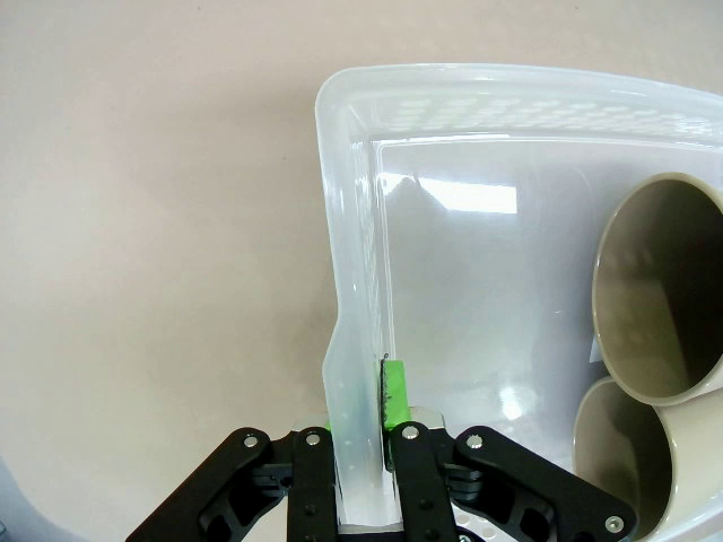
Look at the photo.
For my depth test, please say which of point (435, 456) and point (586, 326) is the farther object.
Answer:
point (586, 326)
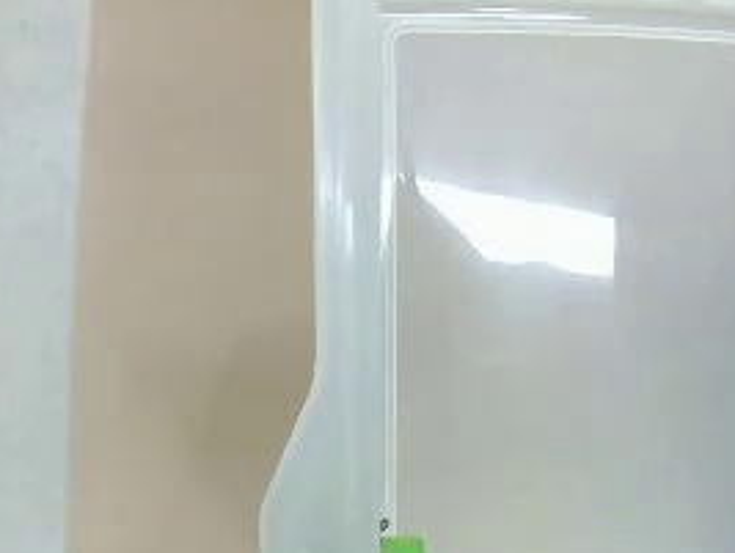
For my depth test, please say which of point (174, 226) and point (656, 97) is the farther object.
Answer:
point (174, 226)
